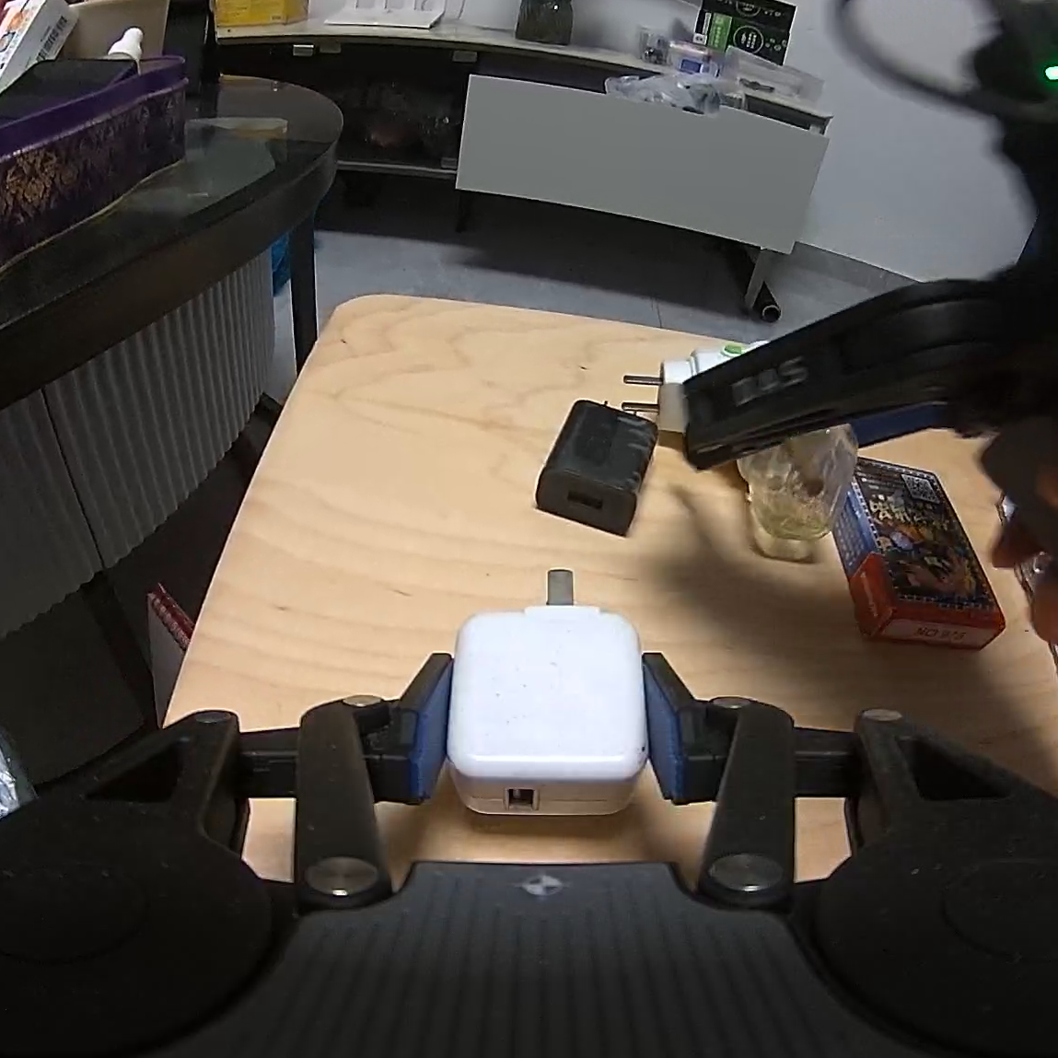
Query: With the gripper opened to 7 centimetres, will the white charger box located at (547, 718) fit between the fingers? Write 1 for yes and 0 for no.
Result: 1
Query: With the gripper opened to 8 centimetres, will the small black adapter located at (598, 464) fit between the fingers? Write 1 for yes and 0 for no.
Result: 1
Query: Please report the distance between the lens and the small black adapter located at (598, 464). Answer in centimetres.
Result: 23.6 centimetres
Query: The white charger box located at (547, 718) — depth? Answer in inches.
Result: 5.0 inches
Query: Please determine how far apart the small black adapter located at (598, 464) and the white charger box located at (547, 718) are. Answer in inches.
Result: 4.9 inches
